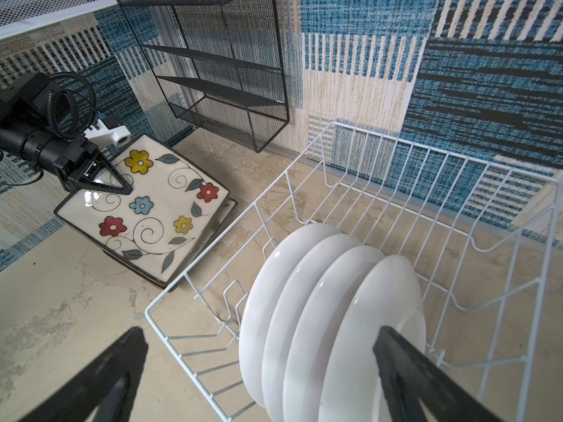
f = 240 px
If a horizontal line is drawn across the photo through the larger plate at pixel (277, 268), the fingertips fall below it.
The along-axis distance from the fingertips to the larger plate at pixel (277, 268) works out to 11 cm.
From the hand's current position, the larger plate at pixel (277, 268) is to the right.
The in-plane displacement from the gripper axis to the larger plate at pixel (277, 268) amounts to 2 cm right and 6 cm down.
